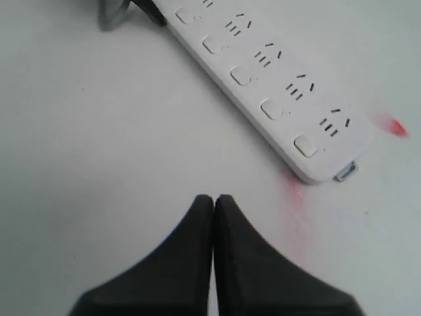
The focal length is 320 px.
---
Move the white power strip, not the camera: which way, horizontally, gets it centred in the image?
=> Left.
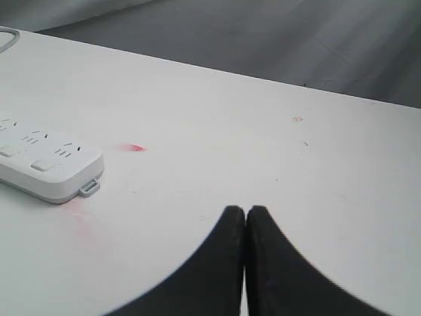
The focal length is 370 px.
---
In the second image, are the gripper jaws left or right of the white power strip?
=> Right.
